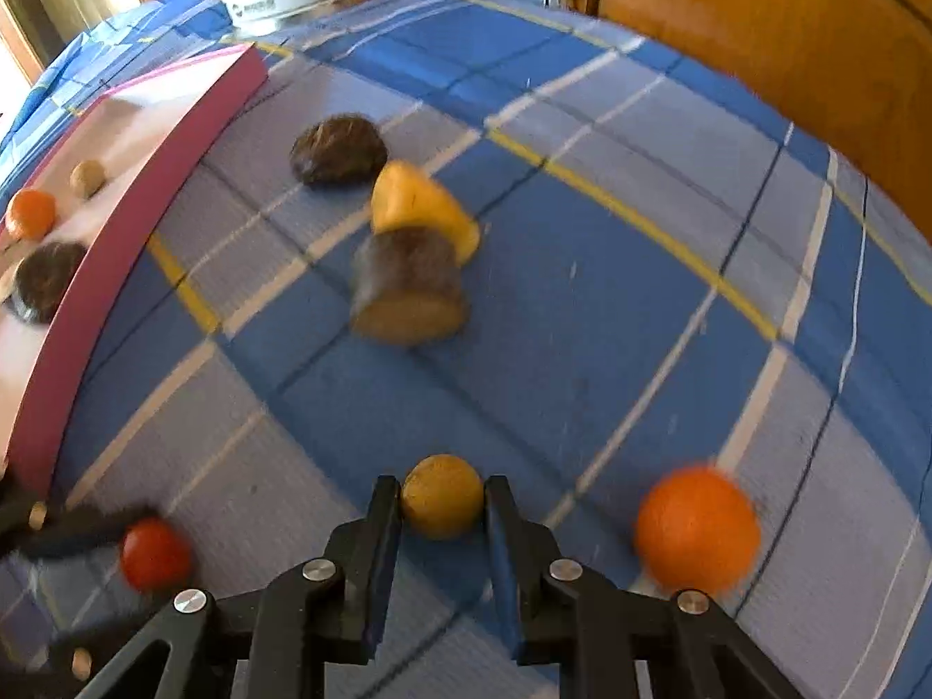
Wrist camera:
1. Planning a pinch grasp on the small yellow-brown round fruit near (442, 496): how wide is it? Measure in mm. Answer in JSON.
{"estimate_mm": 23}
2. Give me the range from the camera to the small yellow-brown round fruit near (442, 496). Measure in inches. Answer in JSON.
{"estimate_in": 4.2}
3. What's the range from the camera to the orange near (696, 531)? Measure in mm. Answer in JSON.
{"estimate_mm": 91}
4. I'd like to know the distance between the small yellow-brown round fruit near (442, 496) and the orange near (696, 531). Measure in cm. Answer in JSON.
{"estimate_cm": 6.8}
